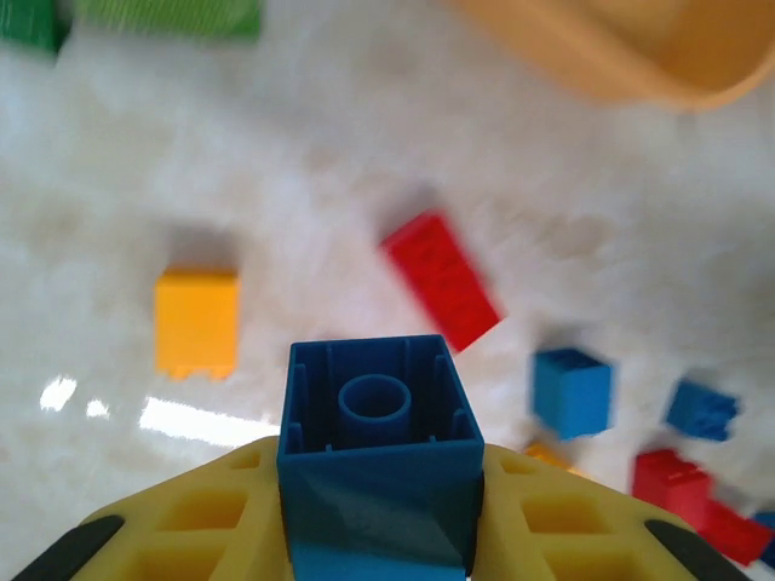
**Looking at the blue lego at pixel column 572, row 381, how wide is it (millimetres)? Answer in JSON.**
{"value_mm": 42}

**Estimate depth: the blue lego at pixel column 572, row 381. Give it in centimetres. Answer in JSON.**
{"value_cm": 24.5}

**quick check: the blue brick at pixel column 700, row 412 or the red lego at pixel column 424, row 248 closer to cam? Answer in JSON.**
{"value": "red lego"}

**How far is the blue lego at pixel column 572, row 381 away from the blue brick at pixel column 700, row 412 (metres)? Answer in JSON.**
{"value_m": 0.111}

